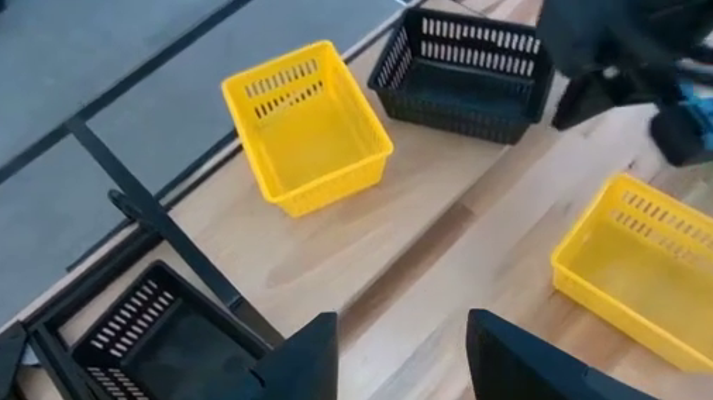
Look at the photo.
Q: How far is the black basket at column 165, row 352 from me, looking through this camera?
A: In camera coordinates, the black basket at column 165, row 352 has a depth of 43.4 cm.
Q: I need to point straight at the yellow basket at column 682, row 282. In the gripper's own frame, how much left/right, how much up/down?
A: Aligning the claw with the yellow basket at column 682, row 282 in the gripper frame takes 28.0 cm to the right and 10.9 cm down.
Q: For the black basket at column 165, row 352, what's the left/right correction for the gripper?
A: Centering the tool tip on the black basket at column 165, row 352 calls for a sideways translation of 19.7 cm to the left.
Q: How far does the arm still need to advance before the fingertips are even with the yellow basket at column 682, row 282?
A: In the pointing direction, the distance still to close between the jaws and the yellow basket at column 682, row 282 is 27.7 cm.
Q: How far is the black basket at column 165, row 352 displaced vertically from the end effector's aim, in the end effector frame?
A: In the tool frame, the up-or-down offset from the tool line to the black basket at column 165, row 352 is 18.4 cm down.
